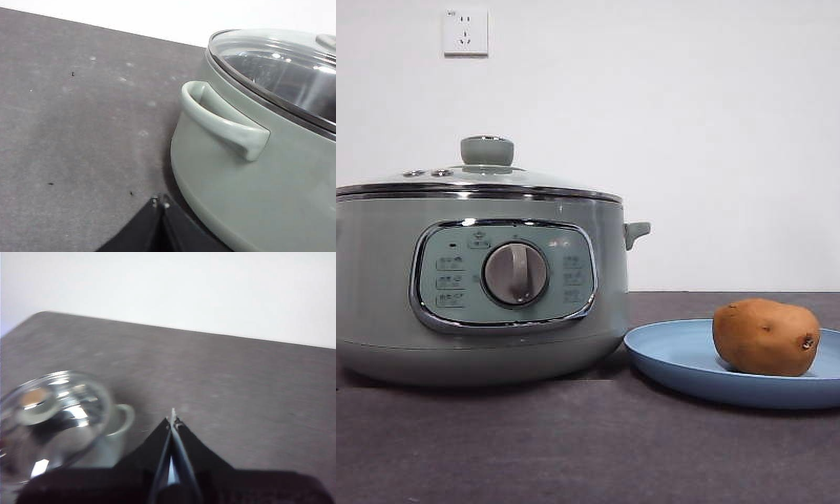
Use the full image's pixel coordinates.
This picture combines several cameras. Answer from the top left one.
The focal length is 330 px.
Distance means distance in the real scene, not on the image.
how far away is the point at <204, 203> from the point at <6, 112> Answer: 9.8 inches.
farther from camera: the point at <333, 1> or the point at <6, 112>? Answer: The point at <333, 1>.
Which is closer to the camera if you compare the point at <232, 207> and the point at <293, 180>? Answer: The point at <293, 180>.
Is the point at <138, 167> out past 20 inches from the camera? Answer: No.
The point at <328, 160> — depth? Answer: 7.7 inches.
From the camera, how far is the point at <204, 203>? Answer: 10.4 inches.
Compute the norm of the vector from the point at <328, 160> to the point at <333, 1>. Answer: 30.5 inches.
